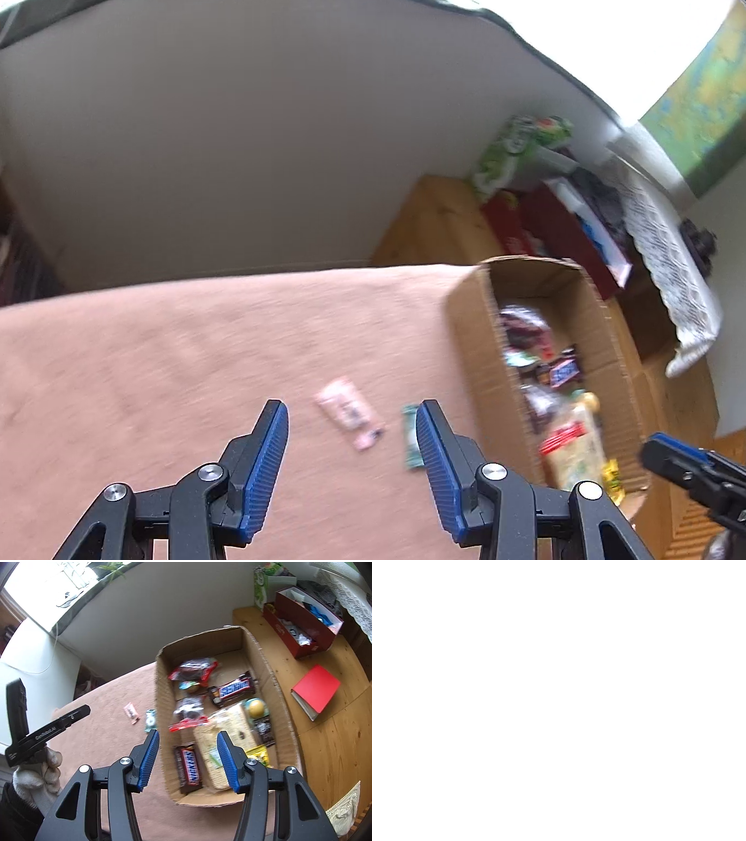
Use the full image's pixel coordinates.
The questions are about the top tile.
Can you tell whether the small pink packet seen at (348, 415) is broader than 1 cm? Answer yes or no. yes
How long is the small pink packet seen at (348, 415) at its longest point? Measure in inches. 2.1
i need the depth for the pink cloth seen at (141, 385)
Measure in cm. 18.8
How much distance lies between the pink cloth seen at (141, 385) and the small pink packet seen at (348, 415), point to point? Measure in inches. 5.7
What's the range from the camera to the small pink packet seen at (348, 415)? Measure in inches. 8.9
